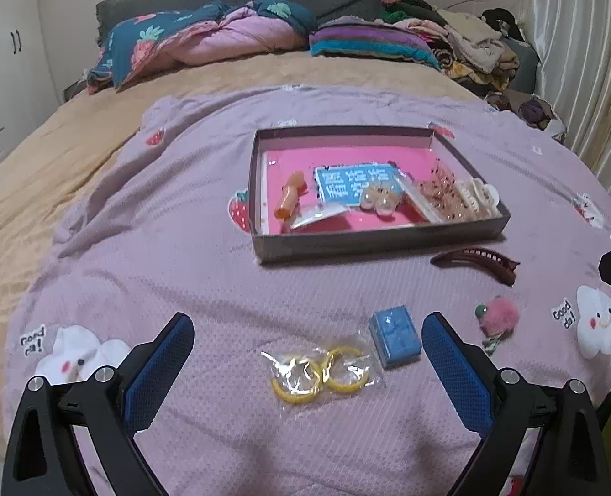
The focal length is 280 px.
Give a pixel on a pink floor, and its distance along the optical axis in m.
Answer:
[294,161], 0.398 m

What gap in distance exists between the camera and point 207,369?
201 millimetres

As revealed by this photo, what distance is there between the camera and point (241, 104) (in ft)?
1.780

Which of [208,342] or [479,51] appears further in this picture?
[479,51]

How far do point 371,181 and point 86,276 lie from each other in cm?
36.1

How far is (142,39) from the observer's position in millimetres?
799

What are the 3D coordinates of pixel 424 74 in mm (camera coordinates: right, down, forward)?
(468, -679, 882)

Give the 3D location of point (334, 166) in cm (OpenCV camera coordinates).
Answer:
(4.1, -11.6, 38.8)

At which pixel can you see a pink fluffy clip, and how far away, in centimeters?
(496, 319), 20.8 centimeters

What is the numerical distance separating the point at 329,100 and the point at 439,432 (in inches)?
24.41

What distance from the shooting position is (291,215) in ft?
0.964

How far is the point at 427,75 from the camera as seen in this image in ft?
2.863

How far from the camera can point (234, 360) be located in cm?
20.7

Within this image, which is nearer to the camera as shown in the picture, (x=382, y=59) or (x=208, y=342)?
(x=208, y=342)

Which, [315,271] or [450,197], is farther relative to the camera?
[450,197]

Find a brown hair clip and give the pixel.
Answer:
[476,262]

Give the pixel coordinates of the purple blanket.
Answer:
(215, 278)

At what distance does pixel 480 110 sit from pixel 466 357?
823mm

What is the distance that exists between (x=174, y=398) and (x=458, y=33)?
83.04 inches

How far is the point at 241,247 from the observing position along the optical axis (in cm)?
29.2

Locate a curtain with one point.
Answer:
(603,86)

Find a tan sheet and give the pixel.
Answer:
[33, 186]

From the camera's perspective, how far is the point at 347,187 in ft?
1.156
